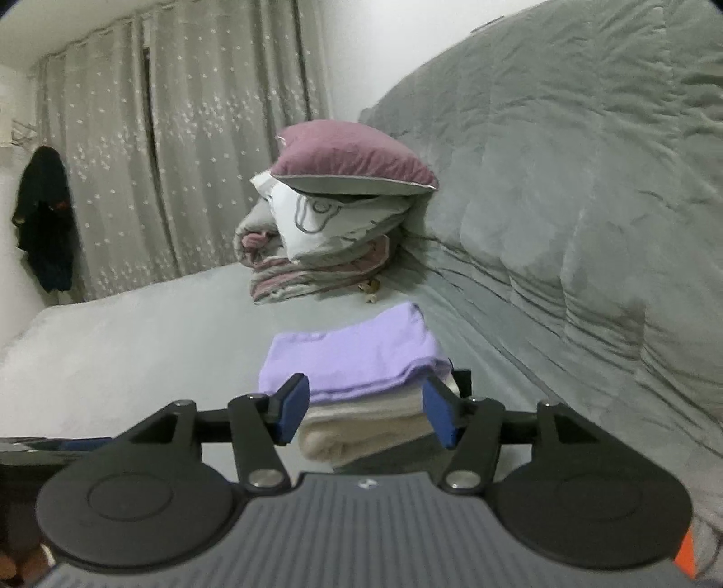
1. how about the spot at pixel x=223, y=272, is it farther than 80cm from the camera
yes
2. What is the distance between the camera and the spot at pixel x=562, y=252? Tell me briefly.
Approximately 38.8cm.
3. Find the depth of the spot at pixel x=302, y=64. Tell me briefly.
The depth is 204.9cm.
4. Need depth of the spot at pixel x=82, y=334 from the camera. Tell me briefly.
95.3cm.
